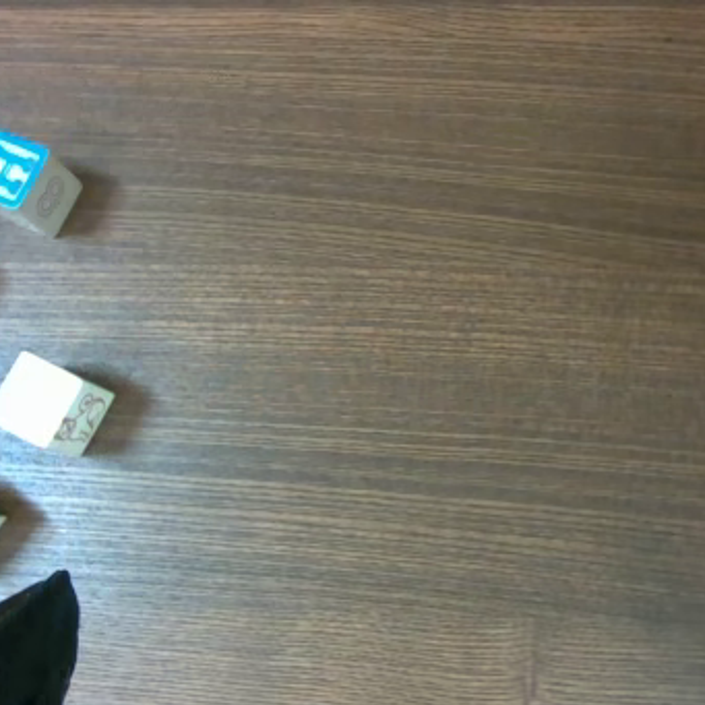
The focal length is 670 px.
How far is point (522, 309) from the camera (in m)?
0.295
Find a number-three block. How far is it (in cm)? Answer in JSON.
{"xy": [19, 178], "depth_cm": 28.5}
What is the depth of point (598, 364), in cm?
28.8
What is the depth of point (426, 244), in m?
0.304
